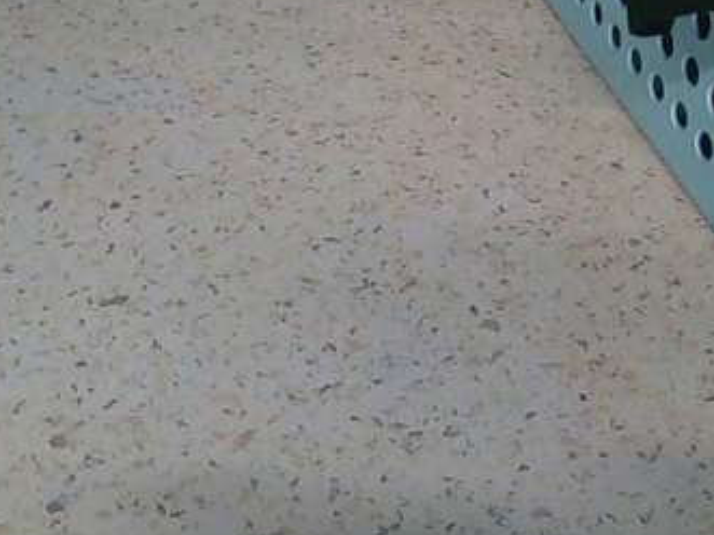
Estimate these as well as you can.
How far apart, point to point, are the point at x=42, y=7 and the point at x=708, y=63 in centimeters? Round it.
Around 25 cm.
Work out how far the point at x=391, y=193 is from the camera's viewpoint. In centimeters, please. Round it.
Around 26 cm.
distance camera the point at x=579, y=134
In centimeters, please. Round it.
Around 28 cm.
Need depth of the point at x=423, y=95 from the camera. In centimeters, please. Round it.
Around 29 cm.
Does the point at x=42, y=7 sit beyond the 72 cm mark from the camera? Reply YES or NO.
NO.
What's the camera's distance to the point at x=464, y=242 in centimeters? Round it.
Around 24 cm.
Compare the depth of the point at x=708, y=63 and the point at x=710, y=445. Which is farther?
The point at x=708, y=63.
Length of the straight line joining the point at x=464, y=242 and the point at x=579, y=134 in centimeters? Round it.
Around 7 cm.
